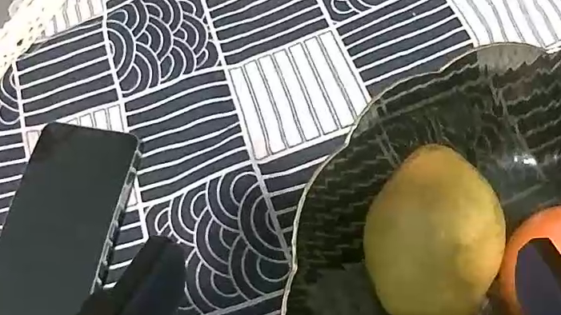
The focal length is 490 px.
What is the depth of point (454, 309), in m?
0.189
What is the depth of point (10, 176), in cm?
25.5
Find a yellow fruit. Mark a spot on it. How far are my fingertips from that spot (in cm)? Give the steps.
Where the fingertips would meet: at (346, 237), depth ≈ 13.1 cm
Yellow fruit: at (437, 225), depth ≈ 19.3 cm
Forward = object depth − fingertip depth = 19.3 − 13.1 = 6.2 cm
Right of the fingertips ≈ 3.7 cm
Down from the fingertips ≈ 1.2 cm
Total distance = √(forward² + right² + down²) = √(6.2² + 3.7² + 1.2²) = 7.3 cm
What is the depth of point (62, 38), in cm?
30.0
